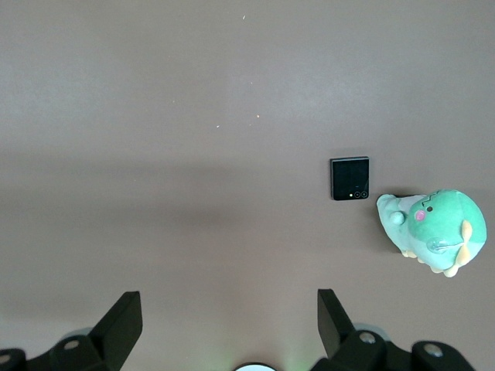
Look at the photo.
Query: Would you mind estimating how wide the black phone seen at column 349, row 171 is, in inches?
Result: 2.9 inches.
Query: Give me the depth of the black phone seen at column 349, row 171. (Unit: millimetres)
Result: 581 millimetres.
